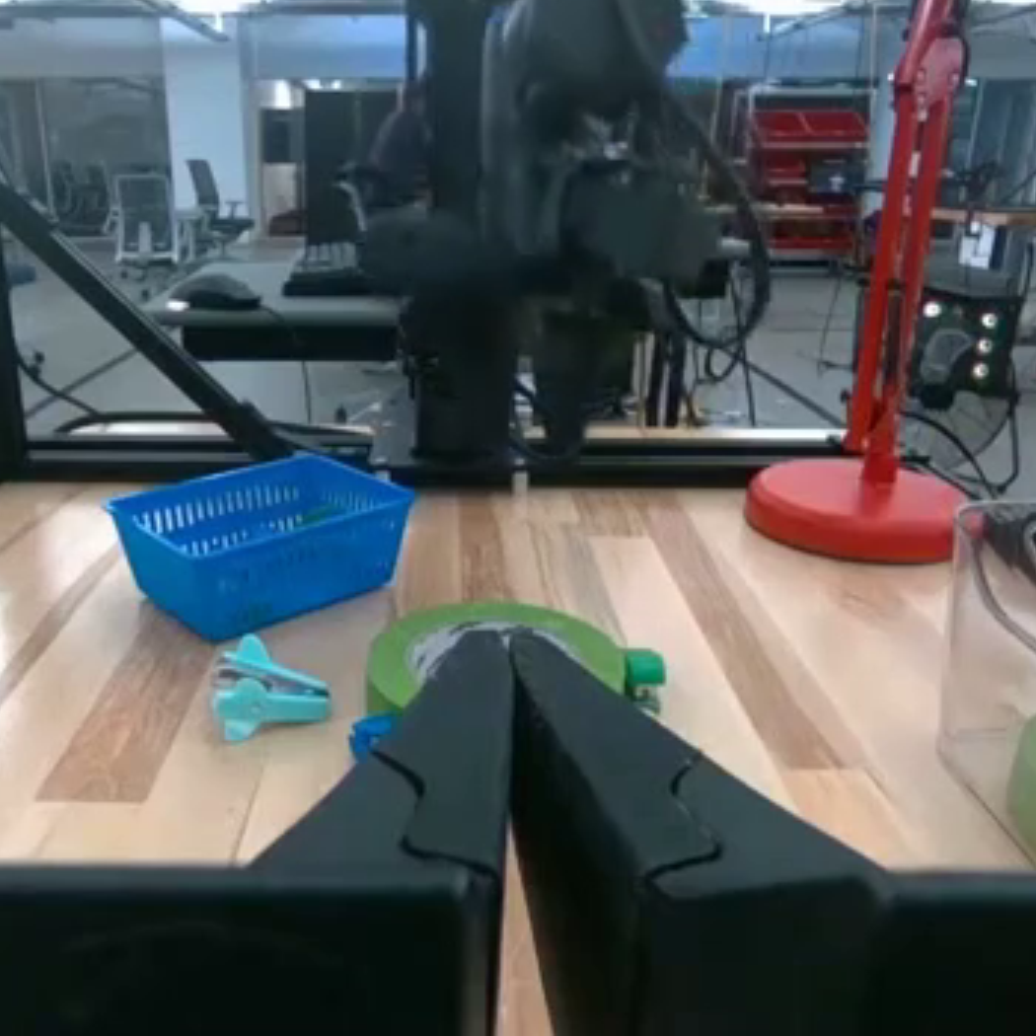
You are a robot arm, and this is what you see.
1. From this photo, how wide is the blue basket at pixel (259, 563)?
Approx. 15.6 cm.
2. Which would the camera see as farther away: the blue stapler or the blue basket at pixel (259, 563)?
The blue basket.
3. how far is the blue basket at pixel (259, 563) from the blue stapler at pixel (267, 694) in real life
Approx. 9.0 cm.
